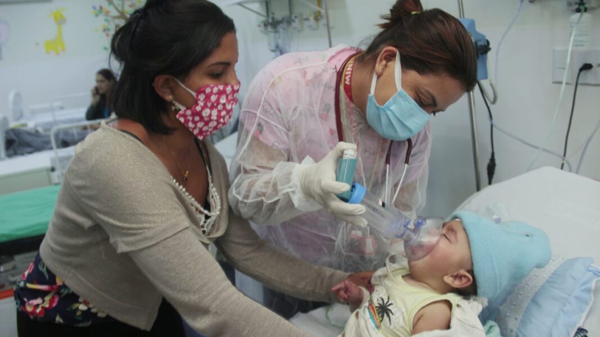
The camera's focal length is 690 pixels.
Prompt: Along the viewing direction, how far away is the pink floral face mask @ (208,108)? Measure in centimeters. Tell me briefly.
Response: The camera sees the pink floral face mask @ (208,108) at a depth of 126.5 cm.

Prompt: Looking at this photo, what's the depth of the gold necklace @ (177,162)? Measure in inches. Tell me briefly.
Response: Seen from the camera, the gold necklace @ (177,162) lies at a depth of 52.7 in.

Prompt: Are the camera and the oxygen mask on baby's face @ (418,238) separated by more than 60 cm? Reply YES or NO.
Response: YES

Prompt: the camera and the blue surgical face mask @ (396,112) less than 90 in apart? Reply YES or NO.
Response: YES

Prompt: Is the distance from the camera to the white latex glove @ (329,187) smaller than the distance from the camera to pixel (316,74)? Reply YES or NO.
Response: YES

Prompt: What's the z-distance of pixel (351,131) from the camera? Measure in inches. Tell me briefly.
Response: In camera coordinates, pixel (351,131) has a depth of 56.2 in.

